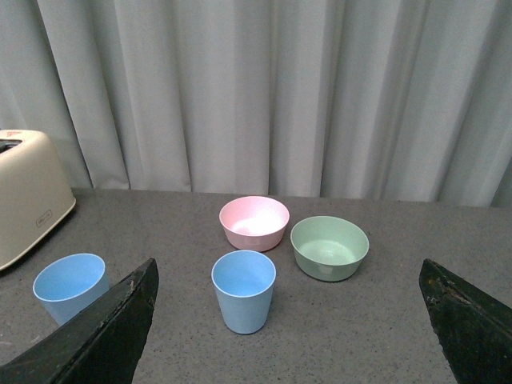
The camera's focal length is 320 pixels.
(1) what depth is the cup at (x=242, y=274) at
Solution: ~427 mm.
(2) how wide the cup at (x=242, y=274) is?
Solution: ~64 mm.
